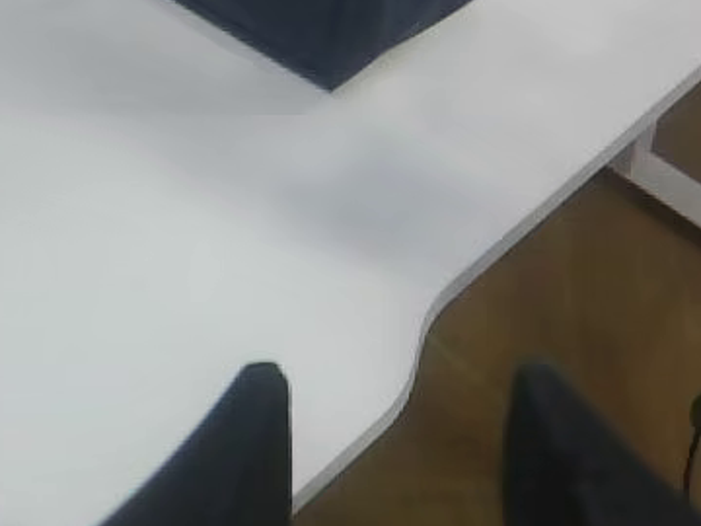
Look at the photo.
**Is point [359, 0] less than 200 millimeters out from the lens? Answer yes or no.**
No

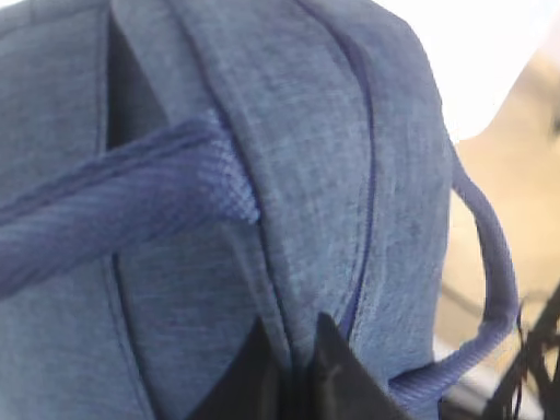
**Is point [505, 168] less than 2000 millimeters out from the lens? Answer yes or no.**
Yes

